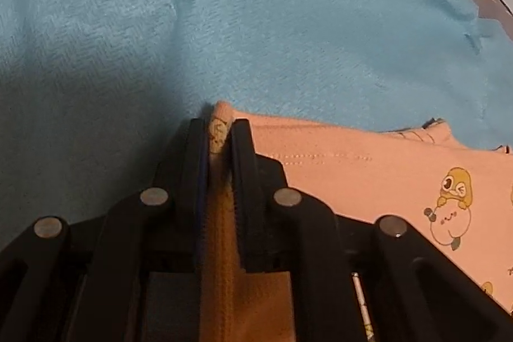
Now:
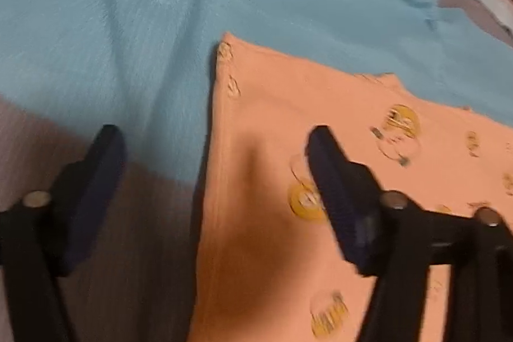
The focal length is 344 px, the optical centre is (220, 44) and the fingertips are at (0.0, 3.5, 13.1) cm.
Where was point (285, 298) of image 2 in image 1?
out of view
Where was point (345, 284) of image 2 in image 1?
out of view
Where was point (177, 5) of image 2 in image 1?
[140, 47]
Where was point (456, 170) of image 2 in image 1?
[499, 234]
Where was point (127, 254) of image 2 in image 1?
out of view
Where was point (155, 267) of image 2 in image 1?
out of view
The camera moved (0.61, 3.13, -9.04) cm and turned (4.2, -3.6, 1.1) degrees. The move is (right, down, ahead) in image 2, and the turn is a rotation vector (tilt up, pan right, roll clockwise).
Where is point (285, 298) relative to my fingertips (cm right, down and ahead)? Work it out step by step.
In image 1: out of view, so can't triangulate
Depth by eye ≈ 12.6 cm
Right of the camera ≈ 3.0 cm
Down from the camera ≈ 11.8 cm
Offset = (right, down, depth) − fingertips = (3.0, 11.8, 12.6) − (0.0, 3.5, 13.1) = (3.0, 8.3, -0.5) cm
Between the fingers? no
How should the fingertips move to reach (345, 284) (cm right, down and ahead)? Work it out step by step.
In image 1: out of view, so can't triangulate
Depth by eye ≈ 13.9 cm
Right of the camera ≈ 6.5 cm
Down from the camera ≈ 12.5 cm
Offset = (right, down, depth) − fingertips = (6.5, 12.5, 13.9) − (0.0, 3.5, 13.1) = (6.5, 9.0, 0.8) cm
Between the fingers? no
